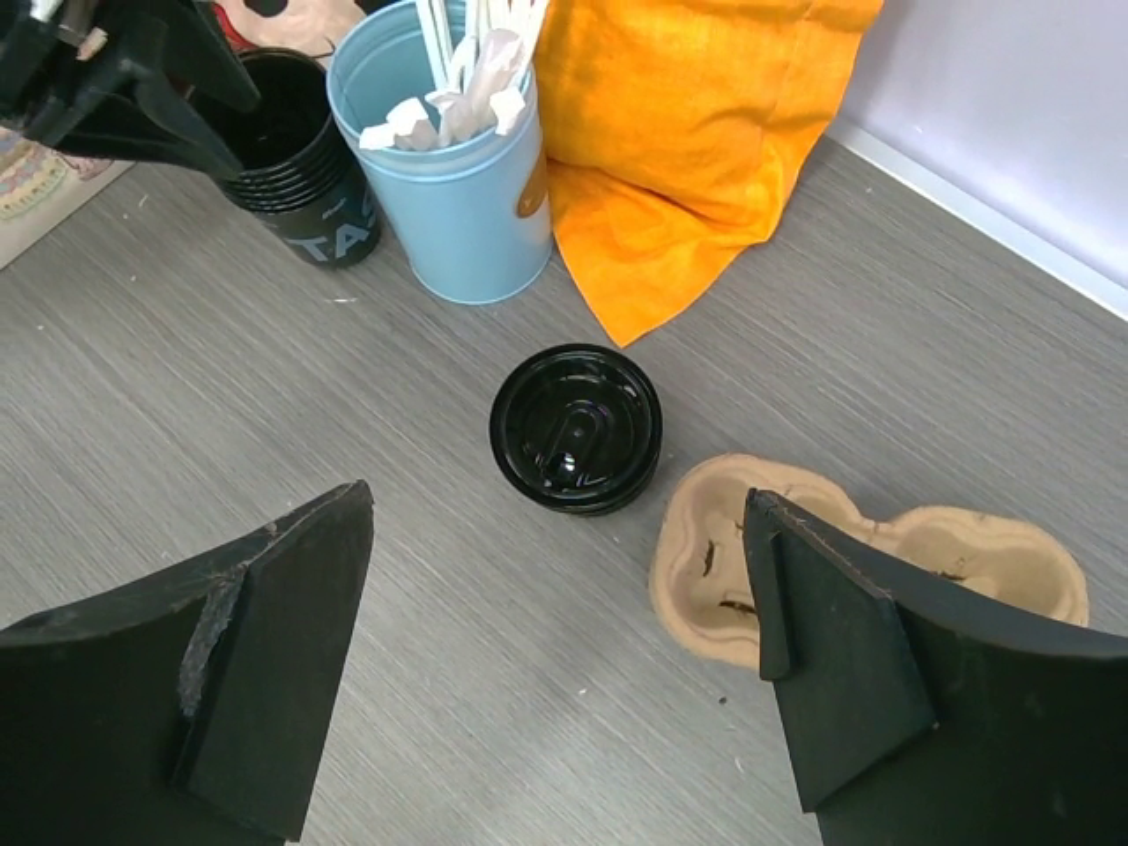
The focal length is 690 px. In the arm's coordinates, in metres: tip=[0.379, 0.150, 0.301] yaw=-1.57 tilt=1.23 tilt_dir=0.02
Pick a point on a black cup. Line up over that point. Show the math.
Black cup: pixel (304, 184)
Going straight down, the gripper lands at: (579, 614)
Offset right in the picture ≈ -0.155 m
Offset up in the picture ≈ 0.225 m
Picture right, in the arm's axes = (cos(yaw), sin(yaw)) = (cos(-1.57), sin(-1.57)) = (0.001, -1.000)
Picture up, in the arm's axes = (-sin(yaw), cos(yaw)) = (1.000, 0.001)
Move = offset right × picture right + offset up × picture up = -0.155 × (0.001, -1.000) + 0.225 × (1.000, 0.001) = (0.225, 0.155) m
New position = tip + move = (0.379, 0.150) + (0.225, 0.155) = (0.604, 0.305) m
Length of the move = √(0.225² + 0.155²) = 0.273 m
Lined up already (within 0.02 m)? 0.273 ≥ 0.02, so no
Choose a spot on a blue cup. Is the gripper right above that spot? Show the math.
Blue cup: pixel (464, 207)
Going straight down, the gripper lands at: (579, 614)
Offset right in the picture ≈ -0.062 m
Offset up in the picture ≈ 0.206 m
Picture right, in the arm's axes = (cos(yaw), sin(yaw)) = (cos(-1.57), sin(-1.57)) = (0.001, -1.000)
Picture up, in the arm's axes = (-sin(yaw), cos(yaw)) = (1.000, 0.001)
Move = offset right × picture right + offset up × picture up = -0.062 × (0.001, -1.000) + 0.206 × (1.000, 0.001) = (0.206, 0.062) m
New position = tip + move = (0.379, 0.150) + (0.206, 0.062) = (0.585, 0.212) m
Length of the move = √(0.206² + 0.062²) = 0.215 m
Lined up (within 0.02 m)? 0.215 ≥ 0.02, so no
